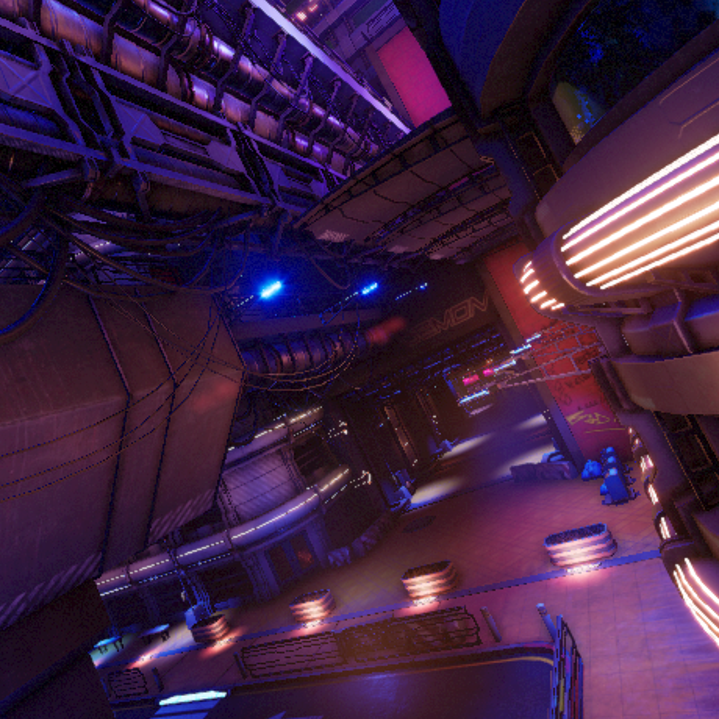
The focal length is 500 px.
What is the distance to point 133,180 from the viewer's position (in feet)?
28.1

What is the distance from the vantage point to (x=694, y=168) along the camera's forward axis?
4.10 metres

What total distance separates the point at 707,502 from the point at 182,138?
1126 cm

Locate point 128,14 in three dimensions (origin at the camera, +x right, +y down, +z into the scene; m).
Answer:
(-4.67, -6.93, 9.64)

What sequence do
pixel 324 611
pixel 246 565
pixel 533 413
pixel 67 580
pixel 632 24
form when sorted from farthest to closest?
pixel 533 413 → pixel 246 565 → pixel 324 611 → pixel 67 580 → pixel 632 24

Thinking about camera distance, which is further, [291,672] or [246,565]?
[246,565]

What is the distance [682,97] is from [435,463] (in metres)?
41.2

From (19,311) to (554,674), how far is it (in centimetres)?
1375

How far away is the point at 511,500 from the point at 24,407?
25048 millimetres

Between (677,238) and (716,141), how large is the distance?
763mm

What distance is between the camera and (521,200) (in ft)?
26.6

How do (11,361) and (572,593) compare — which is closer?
(11,361)

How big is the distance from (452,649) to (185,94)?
18031 mm

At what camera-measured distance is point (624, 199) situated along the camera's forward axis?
471cm

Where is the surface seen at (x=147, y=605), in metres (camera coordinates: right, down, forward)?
(-14.68, 16.98, 33.20)

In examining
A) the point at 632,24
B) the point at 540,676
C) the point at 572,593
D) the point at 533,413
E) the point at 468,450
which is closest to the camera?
the point at 632,24

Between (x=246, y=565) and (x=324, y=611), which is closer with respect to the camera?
(x=324, y=611)

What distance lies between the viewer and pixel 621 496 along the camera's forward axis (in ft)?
72.7

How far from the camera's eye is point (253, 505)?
95.7 ft

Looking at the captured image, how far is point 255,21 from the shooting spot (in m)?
12.6

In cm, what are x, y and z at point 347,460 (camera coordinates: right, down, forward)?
(-99, 708, 3509)

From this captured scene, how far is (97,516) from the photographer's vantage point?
10982 mm

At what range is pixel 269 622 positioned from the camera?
1000 inches
